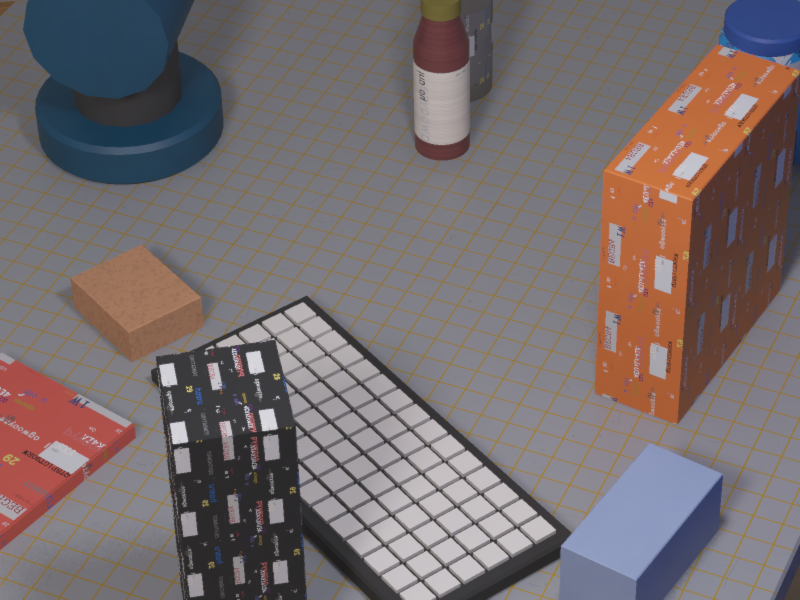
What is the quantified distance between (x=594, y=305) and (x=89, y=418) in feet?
1.206

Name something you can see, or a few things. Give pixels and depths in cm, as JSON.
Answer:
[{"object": "keyboard", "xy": [395, 474], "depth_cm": 164.5}]

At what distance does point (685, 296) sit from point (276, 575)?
1.091 feet

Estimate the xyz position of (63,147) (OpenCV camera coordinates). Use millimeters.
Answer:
(-253, -115, 1908)

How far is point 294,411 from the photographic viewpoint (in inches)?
66.67

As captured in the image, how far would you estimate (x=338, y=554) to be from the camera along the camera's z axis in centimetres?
159.7

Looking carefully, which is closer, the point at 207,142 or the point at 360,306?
the point at 360,306

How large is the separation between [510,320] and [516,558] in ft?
0.807

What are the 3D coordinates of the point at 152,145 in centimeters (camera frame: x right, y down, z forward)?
(-18.5, -11.6, 189.6)

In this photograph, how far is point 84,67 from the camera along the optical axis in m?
1.861

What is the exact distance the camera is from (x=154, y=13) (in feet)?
5.963

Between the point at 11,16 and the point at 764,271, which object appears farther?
the point at 11,16

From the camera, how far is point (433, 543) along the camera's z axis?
1.598m

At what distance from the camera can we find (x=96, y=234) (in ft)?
6.136

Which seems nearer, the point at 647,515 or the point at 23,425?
the point at 647,515

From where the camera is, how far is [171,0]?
6.051ft

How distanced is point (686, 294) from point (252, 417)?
0.341 meters

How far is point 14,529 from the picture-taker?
5.340ft
